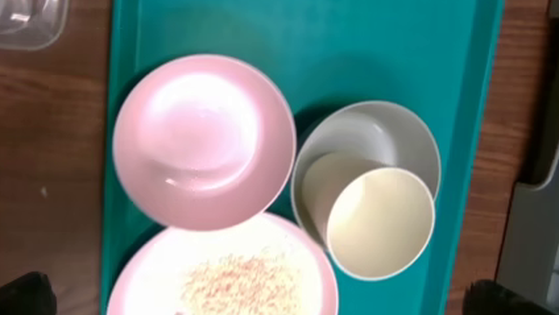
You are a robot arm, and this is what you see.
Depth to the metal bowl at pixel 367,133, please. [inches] 13.6
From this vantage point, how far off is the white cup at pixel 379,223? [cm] 30.9
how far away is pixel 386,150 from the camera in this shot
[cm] 35.5
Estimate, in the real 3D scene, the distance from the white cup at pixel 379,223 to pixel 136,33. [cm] 21.9
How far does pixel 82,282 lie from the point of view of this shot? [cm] 33.0
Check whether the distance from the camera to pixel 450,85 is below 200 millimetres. No.
